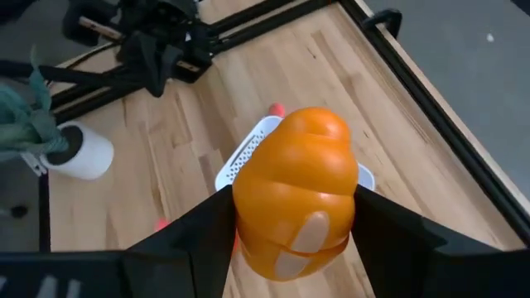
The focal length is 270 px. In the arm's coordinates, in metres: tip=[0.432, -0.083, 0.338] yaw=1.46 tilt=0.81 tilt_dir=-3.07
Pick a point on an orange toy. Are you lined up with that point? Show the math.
Orange toy: pixel (295, 183)
Spot straight below the gripper: (296, 194)
Offset right in the image ≈ 0.002 m
Offset up in the image ≈ -0.004 m
Image right, in the arm's axes = (cos(yaw), sin(yaw)) = (cos(1.46), sin(1.46)) = (0.111, 0.994)
Image up, in the arm's axes = (-sin(yaw), cos(yaw)) = (-0.994, 0.111)
Move = offset right × image right + offset up × image up = 0.002 × (0.111, 0.994) + (-0.004) × (-0.994, 0.111) = (0.004, 0.002) m
Target = tip + move = (0.432, -0.083) + (0.004, 0.002) = (0.436, -0.081) m
Length of the move = √(0.004² + 0.002²) = 0.004 m
Lined up (within 0.02 m)? 0.004 < 0.02, so yes
